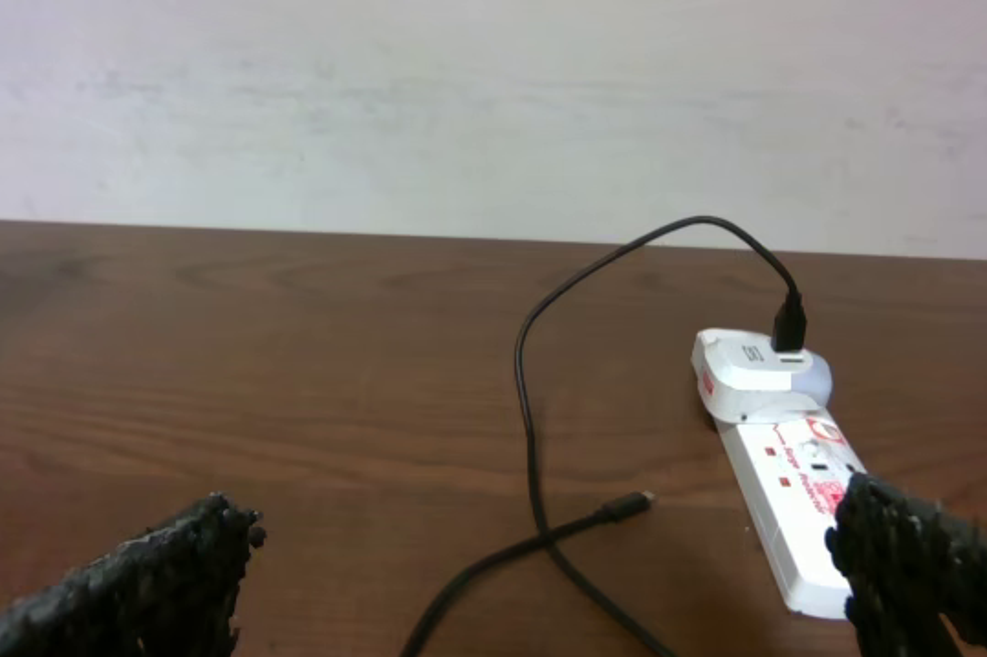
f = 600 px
Operator: How much space is there between your fingertips and the black plug located at 790,319? Answer in centimetres. Roughly is fine. Don't use digits.
Robot: Twenty-nine centimetres.
